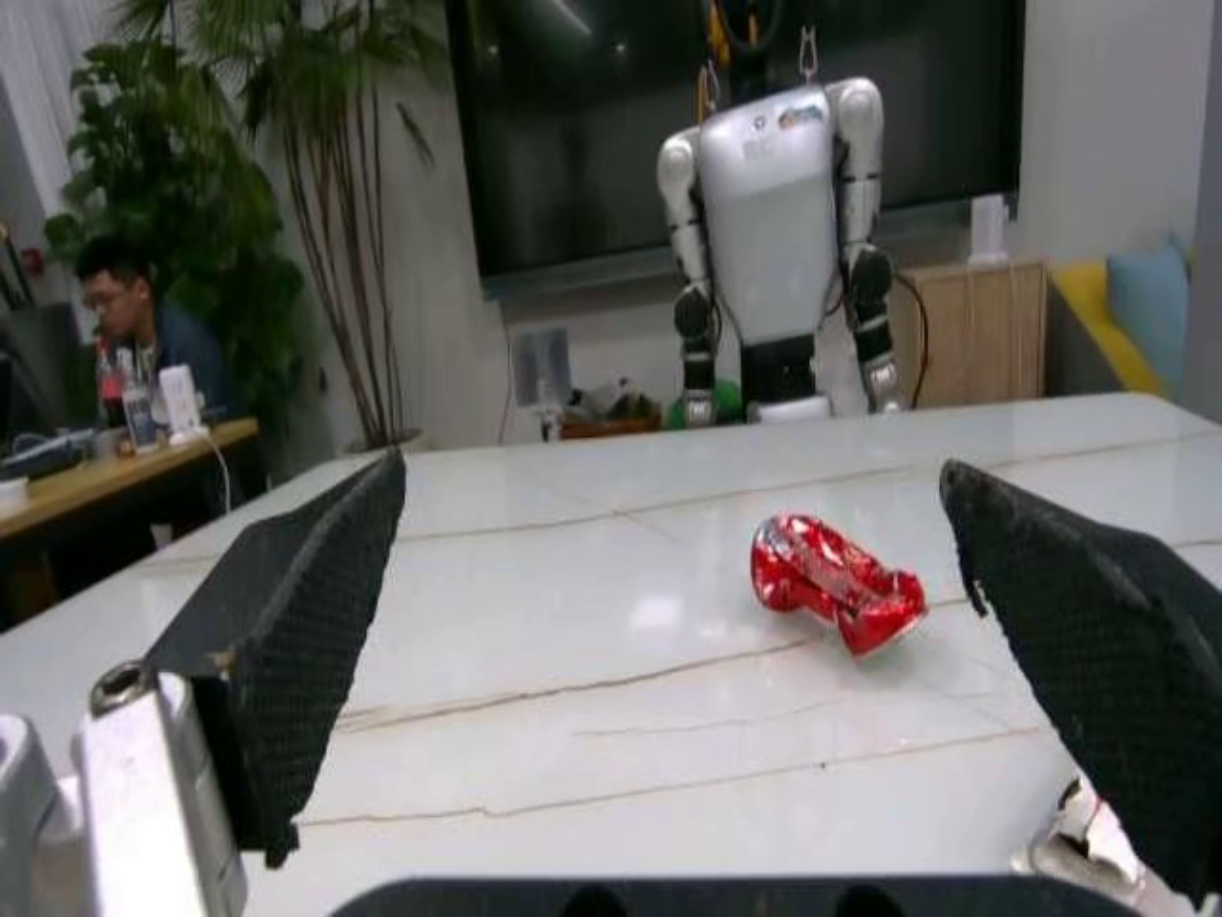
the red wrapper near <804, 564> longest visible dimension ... 11.8 cm.
